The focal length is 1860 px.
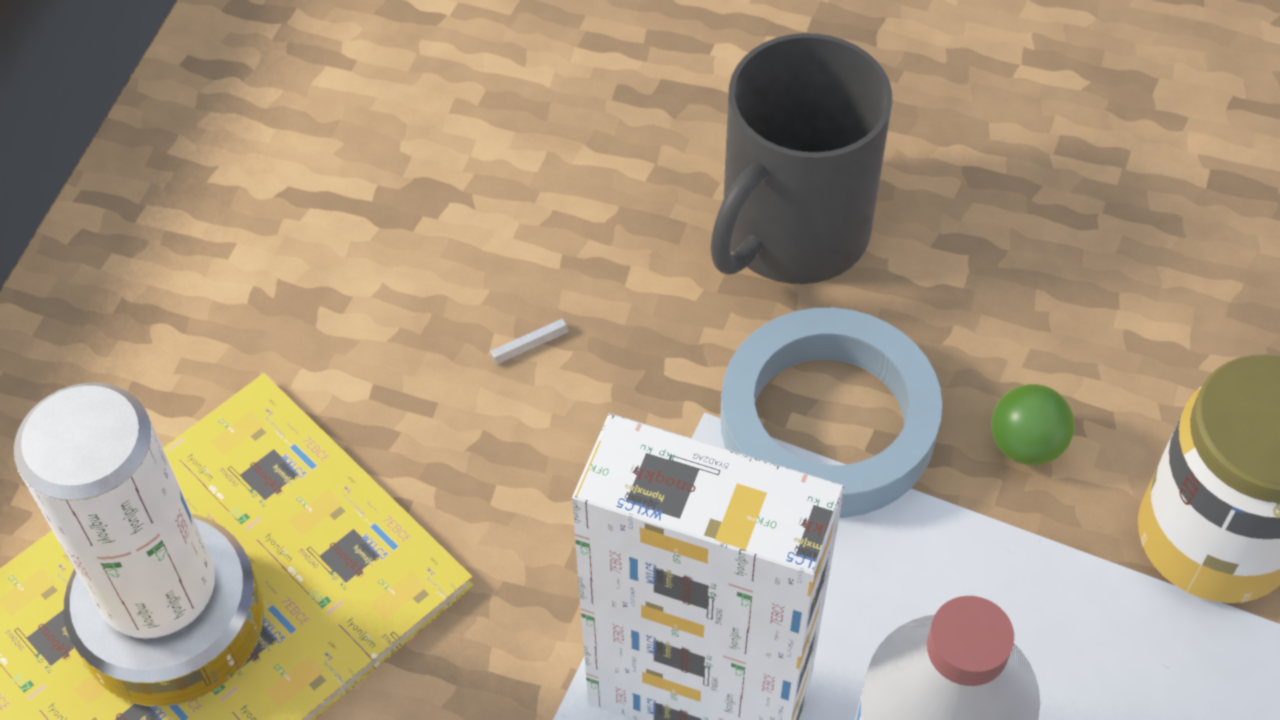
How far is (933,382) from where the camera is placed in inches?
35.96

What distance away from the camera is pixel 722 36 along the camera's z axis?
3.528 ft

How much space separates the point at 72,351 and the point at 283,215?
13.3 centimetres

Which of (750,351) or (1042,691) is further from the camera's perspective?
(750,351)

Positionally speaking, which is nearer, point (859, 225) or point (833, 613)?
point (833, 613)

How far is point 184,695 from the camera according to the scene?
831 mm

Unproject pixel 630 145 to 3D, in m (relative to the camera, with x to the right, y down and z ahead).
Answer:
(-0.005, -0.119, 1.031)

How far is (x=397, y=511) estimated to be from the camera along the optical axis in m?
0.894

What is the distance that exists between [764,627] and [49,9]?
23.30 inches

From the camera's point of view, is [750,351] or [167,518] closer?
[167,518]

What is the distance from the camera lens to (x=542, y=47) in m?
1.072

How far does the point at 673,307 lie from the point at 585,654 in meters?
0.232

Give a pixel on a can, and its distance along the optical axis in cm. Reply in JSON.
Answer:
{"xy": [116, 508], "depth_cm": 72.4}

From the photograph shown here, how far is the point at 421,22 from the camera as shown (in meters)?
1.083

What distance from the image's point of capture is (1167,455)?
0.840 m

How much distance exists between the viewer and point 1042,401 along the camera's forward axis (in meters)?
0.891

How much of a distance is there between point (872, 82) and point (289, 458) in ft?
1.130

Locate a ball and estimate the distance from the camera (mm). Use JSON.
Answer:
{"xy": [1033, 424], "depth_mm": 888}

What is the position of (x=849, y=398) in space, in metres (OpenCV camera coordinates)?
(0.106, 0.019, 0.940)
